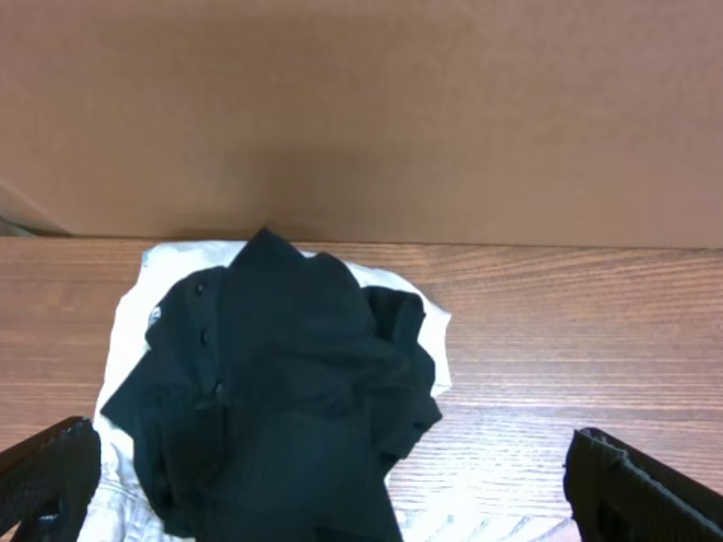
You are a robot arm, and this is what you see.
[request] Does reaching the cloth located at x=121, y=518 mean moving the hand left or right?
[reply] Left.
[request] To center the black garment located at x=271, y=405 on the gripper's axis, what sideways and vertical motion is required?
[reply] 0.040 meters to the left, then 0.142 meters down.
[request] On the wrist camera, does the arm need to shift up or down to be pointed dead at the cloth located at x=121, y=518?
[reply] Down.
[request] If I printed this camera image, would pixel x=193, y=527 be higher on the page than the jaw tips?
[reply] No.
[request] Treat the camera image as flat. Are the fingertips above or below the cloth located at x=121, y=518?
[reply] Above.
